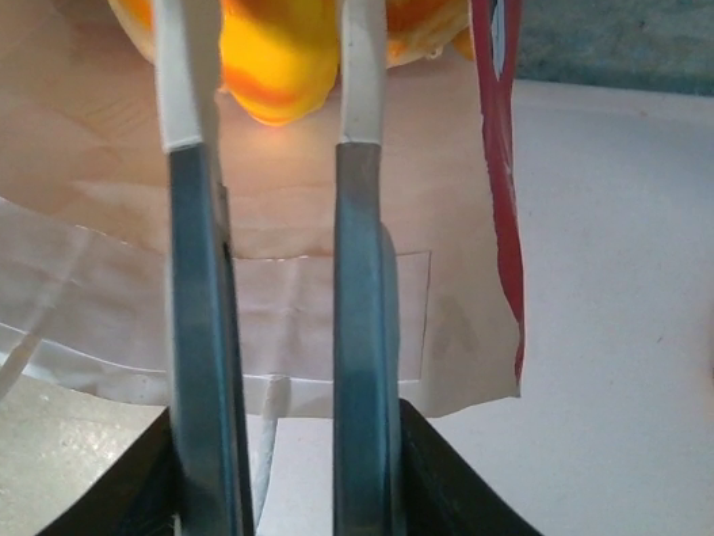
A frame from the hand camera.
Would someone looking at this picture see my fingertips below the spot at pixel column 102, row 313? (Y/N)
Y.
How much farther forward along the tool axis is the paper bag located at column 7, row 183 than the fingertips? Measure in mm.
104
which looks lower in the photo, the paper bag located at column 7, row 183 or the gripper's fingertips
The gripper's fingertips.
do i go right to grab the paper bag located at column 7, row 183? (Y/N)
N.
